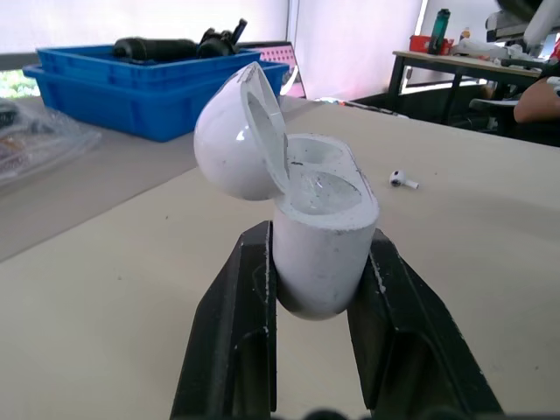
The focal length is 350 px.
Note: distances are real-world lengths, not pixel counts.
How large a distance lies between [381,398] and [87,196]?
28.6cm

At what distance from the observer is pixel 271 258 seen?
0.07 m

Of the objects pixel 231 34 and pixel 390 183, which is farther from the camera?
pixel 231 34

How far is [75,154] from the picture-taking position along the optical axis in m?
0.34

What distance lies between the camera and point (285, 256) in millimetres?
68

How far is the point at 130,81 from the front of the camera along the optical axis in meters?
0.39

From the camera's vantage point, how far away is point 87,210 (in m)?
0.27

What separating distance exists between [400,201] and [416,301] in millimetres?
270

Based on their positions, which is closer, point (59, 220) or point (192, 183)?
point (59, 220)

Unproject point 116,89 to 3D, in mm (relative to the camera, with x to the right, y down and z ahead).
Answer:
(-185, -136, 384)

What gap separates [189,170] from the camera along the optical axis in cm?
34.7

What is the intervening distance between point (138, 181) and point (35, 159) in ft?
0.30

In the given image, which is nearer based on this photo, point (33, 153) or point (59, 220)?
point (59, 220)

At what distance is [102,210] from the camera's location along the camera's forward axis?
10.49 inches

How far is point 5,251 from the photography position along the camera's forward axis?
21.5 cm

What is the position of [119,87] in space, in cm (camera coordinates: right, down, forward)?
(-18.6, -14.2, 39.3)

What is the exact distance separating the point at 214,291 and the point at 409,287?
0.124ft

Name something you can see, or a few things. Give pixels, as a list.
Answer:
- lid (236, 131)
